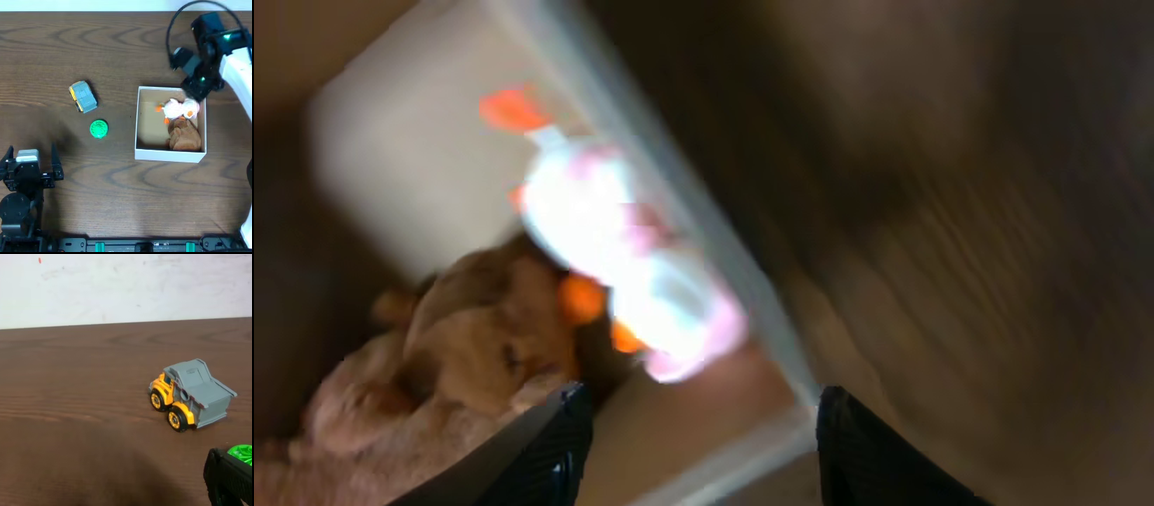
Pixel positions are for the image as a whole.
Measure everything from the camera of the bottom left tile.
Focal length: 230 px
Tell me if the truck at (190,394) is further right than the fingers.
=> yep
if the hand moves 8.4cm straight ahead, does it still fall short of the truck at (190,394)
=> yep
